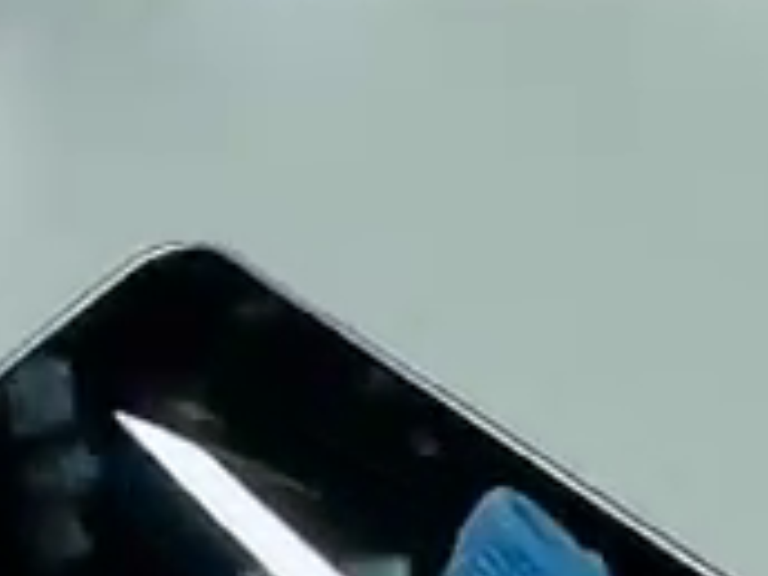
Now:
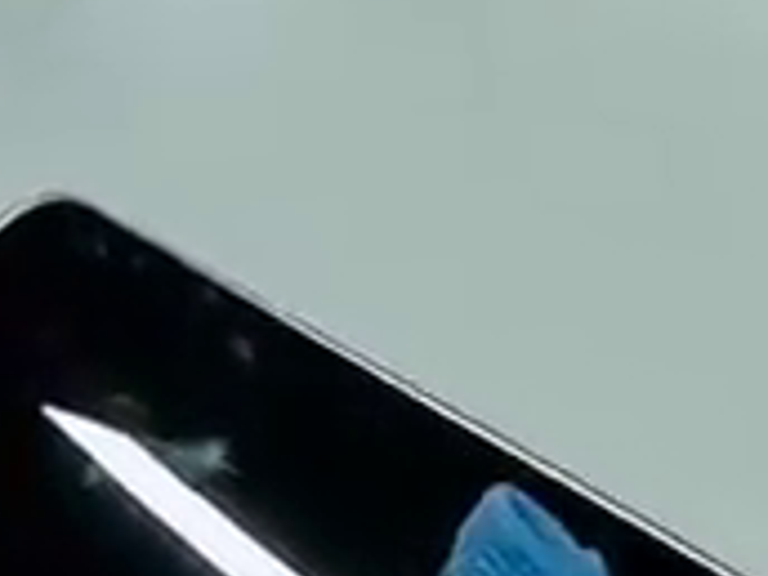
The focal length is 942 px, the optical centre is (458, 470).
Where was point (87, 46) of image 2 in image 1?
[188, 56]
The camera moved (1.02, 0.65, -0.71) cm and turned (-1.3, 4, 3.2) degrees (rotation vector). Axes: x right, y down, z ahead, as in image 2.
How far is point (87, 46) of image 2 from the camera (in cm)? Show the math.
In image 1: (188, 56)
Lens distortion: too large to triangulate
Depth by eye ≈ 30.5 cm
